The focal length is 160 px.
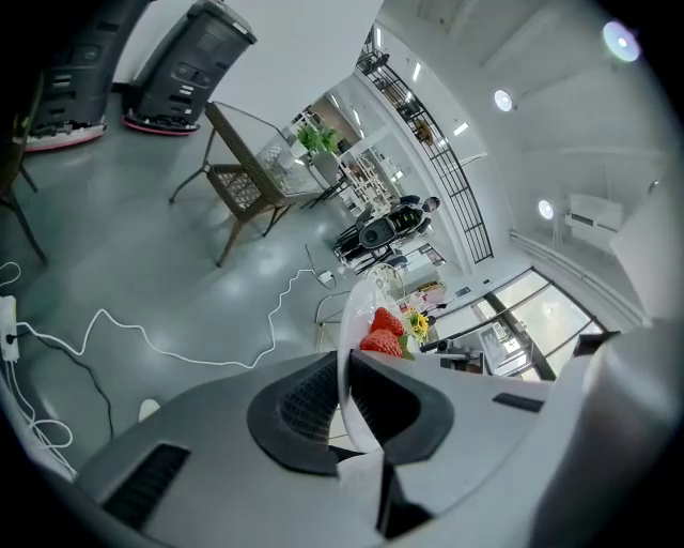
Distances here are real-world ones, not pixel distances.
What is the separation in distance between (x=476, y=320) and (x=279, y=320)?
17.247ft

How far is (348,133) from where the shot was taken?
428.8 cm

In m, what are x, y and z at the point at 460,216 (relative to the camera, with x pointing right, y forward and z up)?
(3.680, 4.323, 1.780)

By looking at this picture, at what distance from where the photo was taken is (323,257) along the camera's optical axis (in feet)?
6.70

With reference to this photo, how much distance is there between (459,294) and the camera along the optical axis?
449.3 cm

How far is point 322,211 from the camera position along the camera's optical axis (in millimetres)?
2777

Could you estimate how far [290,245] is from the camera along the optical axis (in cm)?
157.3

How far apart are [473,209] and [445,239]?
1404mm

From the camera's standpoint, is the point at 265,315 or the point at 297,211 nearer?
the point at 265,315

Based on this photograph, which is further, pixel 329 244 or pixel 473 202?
pixel 473 202

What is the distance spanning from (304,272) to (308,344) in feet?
2.27

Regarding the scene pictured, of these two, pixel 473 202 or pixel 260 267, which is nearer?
pixel 260 267

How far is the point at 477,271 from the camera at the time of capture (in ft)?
14.97

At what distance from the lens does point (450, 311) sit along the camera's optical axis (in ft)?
14.53

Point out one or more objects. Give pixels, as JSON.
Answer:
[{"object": "plate", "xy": [347, 352]}]

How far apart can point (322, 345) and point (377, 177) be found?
5038 mm

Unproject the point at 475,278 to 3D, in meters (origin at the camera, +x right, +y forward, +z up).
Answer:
(4.331, 4.477, -0.199)

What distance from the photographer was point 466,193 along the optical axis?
4047mm
